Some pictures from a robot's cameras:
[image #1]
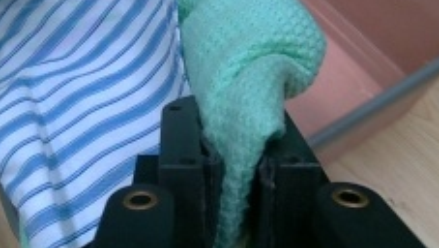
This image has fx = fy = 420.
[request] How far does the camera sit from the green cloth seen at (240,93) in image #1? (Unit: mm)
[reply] 88 mm
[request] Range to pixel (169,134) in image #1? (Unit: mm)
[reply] 85 mm
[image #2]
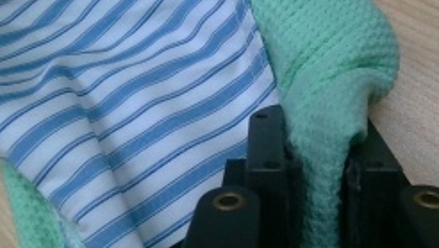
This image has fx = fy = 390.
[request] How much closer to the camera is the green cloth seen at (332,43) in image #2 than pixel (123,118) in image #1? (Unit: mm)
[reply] 35 mm
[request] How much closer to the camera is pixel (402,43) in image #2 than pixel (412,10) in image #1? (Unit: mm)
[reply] 169 mm
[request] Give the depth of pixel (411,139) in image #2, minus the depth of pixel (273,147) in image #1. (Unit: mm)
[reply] 24 mm
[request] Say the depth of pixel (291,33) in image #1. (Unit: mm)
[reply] 92 mm
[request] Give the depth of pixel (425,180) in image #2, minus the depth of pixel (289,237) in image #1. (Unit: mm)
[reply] 23 mm
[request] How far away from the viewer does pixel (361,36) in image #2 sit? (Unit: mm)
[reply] 83 mm
